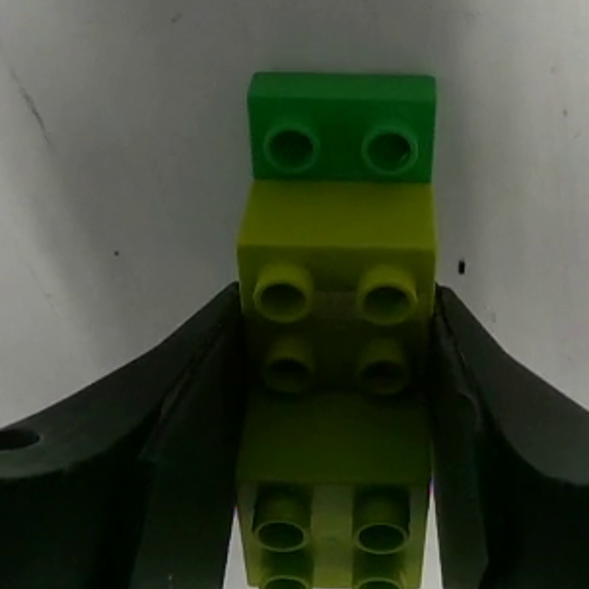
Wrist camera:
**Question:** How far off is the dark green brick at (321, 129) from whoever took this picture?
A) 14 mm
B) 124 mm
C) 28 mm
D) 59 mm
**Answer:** B

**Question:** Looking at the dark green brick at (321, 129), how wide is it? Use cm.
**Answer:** 1.8 cm.

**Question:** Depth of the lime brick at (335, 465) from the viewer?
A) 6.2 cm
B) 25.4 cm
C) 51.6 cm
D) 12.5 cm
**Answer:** D

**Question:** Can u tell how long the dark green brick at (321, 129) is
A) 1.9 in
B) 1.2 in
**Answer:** B

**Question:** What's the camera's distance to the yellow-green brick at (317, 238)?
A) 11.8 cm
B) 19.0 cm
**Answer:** A

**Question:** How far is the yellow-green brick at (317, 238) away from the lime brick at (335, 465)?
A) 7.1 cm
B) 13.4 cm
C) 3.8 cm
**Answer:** C

